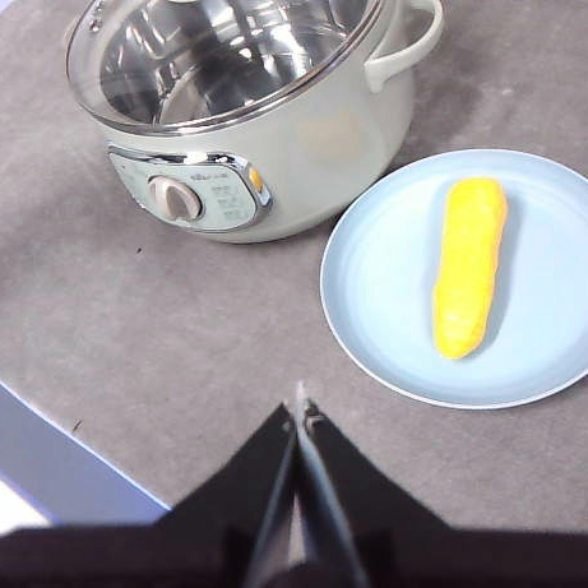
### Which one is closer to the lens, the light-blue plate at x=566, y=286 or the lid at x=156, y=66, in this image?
light-blue plate

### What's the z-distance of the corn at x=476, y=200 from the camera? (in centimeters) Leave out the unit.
38.1

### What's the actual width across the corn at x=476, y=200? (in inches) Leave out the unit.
1.3

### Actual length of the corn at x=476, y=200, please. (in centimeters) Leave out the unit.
12.5

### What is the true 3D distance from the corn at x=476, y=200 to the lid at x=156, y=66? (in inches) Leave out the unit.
11.0

